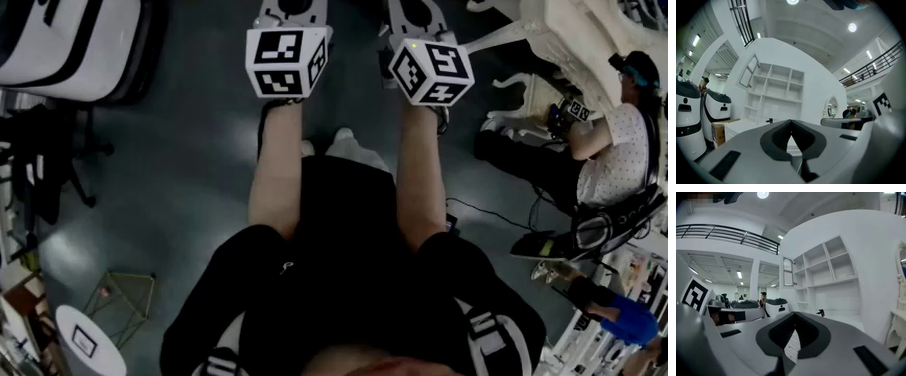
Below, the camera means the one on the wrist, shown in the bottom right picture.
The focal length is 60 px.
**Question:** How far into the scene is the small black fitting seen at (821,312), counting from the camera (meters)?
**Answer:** 0.620 meters

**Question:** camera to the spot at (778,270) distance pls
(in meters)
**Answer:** 3.122 meters

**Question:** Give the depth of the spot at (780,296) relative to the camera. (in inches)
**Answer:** 77.6 inches

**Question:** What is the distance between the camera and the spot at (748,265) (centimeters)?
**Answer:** 244.2 centimeters

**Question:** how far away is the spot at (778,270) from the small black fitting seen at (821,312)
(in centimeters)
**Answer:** 289.5 centimeters

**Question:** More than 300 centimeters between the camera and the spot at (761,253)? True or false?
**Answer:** false

